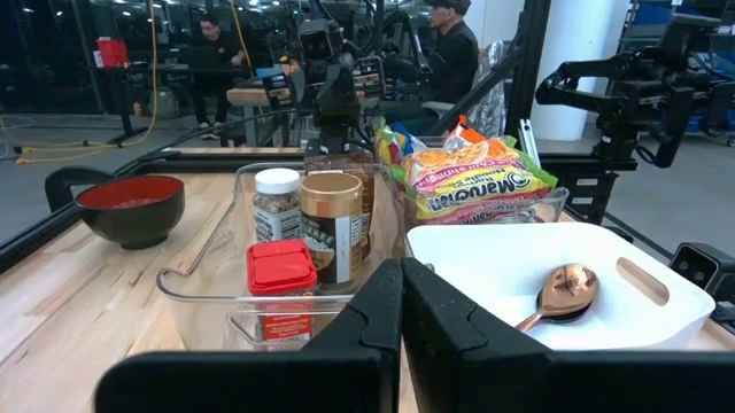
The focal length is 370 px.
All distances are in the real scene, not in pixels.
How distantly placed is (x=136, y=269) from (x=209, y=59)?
150.82 inches

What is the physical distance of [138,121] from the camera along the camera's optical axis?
4397 millimetres

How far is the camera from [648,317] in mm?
299

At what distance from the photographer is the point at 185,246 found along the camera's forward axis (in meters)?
0.463

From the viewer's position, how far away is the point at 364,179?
0.411 m

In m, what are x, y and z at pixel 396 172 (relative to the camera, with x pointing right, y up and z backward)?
(0.031, 0.043, -0.424)

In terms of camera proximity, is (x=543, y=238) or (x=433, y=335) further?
(x=543, y=238)

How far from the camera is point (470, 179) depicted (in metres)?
0.355

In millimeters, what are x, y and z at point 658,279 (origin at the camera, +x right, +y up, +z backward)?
(230, -55, -293)

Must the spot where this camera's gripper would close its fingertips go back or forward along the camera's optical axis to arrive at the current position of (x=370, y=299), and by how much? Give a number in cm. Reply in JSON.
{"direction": "back", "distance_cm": 3.3}

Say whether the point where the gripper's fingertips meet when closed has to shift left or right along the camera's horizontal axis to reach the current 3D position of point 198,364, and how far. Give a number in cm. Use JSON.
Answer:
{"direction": "left", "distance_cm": 2.6}

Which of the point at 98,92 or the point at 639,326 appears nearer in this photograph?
the point at 639,326

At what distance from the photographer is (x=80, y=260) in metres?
0.426

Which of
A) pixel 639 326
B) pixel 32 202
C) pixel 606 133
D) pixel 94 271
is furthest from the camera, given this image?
pixel 32 202

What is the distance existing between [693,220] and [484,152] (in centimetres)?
318.4

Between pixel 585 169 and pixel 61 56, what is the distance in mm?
5495

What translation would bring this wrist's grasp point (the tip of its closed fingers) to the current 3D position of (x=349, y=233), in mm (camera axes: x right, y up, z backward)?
(-29, -3, -247)

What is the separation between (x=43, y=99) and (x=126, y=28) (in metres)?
1.485

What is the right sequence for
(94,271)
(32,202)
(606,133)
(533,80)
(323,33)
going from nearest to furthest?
1. (94,271)
2. (323,33)
3. (533,80)
4. (606,133)
5. (32,202)

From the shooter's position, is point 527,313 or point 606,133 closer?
point 527,313

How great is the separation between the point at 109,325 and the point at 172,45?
447.4 centimetres

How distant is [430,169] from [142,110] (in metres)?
4.976

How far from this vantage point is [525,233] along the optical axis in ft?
1.098

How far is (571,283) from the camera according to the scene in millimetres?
334

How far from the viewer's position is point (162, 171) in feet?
2.355

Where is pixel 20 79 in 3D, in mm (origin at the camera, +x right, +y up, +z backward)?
(-4018, 1501, -4234)

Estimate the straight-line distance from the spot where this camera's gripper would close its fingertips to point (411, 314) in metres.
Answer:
0.023
